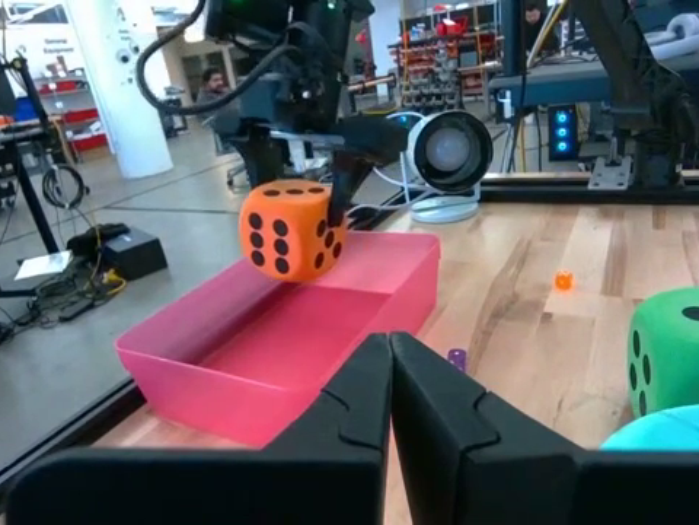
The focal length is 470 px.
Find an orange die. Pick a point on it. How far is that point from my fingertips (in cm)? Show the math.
Where the fingertips would meet: pixel (390, 349), depth ≈ 11.0 cm
Orange die: pixel (291, 231), depth ≈ 39.5 cm
Forward = object depth - fingertip depth = 39.5 - 11.0 = 28.5 cm
Right of the fingertips ≈ -5.5 cm
Down from the fingertips ≈ -4.9 cm
Distance = √(forward² + right² + down²) = √(28.5² + (-5.5)² + (-4.9)²) = 29.4 cm
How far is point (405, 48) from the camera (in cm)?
440.9
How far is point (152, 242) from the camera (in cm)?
317.0
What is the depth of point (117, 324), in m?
2.546
